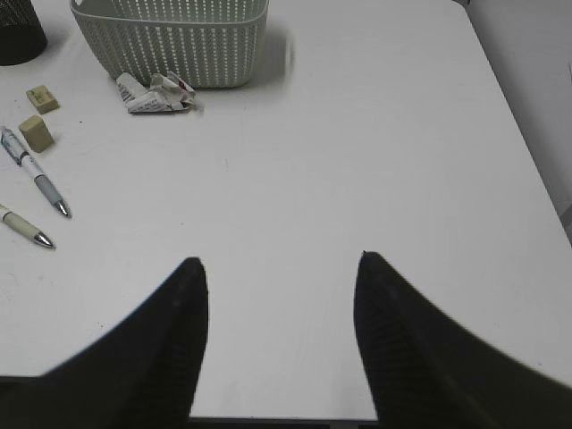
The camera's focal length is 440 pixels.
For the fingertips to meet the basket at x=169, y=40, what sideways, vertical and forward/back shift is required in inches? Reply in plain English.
Approximately 4.4 in to the left, 1.3 in up and 15.4 in forward.
